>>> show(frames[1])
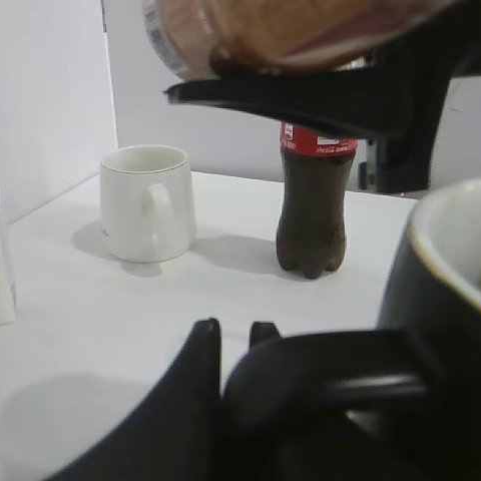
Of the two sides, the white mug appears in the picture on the left.
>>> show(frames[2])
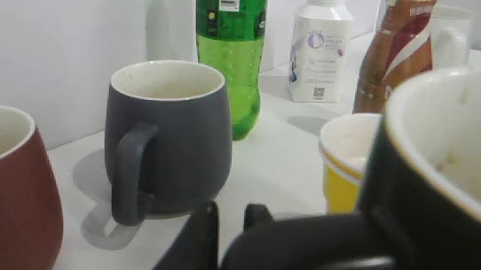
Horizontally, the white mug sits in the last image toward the right.
